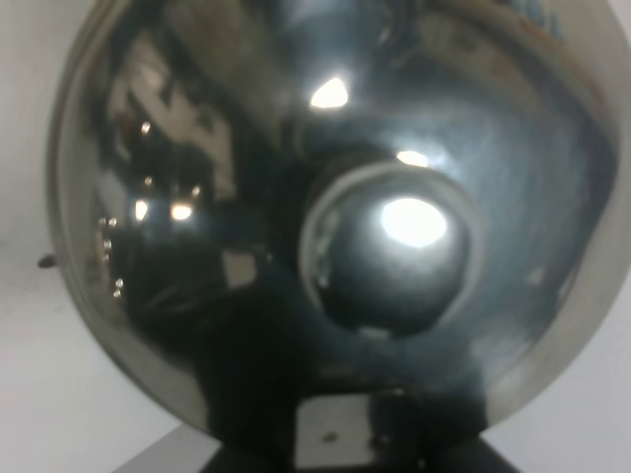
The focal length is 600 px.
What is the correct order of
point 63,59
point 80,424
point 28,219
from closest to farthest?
point 63,59, point 28,219, point 80,424

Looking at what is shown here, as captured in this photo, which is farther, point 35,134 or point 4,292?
point 4,292

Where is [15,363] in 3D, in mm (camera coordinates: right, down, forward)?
(-135, 56, 270)

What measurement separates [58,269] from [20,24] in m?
0.101

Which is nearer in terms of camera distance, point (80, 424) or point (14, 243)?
point (14, 243)

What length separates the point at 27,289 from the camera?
0.237 meters

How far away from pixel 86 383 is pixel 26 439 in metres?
0.052

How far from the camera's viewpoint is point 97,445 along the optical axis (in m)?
0.378

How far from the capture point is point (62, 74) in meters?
0.171

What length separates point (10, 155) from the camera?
187 millimetres

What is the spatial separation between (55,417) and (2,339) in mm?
90

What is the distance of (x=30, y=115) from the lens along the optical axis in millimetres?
181

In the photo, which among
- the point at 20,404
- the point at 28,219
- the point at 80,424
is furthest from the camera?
the point at 80,424

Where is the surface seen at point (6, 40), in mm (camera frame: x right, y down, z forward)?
(-82, -52, 160)

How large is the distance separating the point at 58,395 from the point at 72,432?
0.049m

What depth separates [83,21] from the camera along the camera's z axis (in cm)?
16.3

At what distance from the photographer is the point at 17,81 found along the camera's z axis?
0.170m

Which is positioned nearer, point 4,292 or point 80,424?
point 4,292

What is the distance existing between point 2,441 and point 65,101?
23.0 cm

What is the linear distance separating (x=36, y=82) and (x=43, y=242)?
7.0cm

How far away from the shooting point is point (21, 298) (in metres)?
0.239

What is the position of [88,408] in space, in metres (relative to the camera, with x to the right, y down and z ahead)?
(-0.127, 0.094, 0.335)

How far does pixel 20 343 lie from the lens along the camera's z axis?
261 mm
